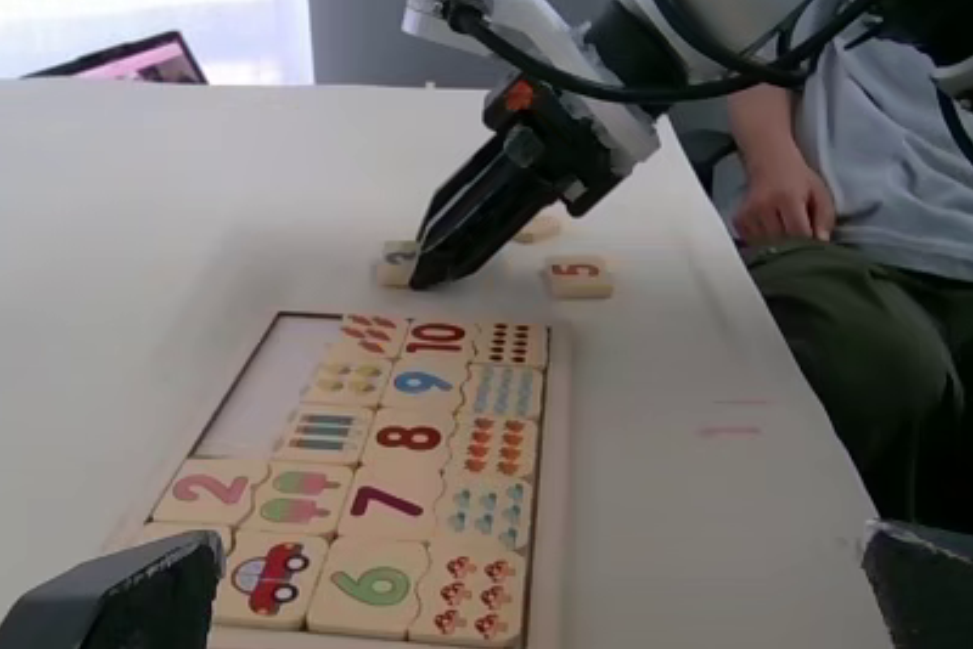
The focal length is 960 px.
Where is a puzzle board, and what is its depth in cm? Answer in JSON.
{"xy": [375, 472], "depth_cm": 29.5}
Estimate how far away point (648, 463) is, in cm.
31.3
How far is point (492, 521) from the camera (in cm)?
27.6
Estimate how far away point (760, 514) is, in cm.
29.0
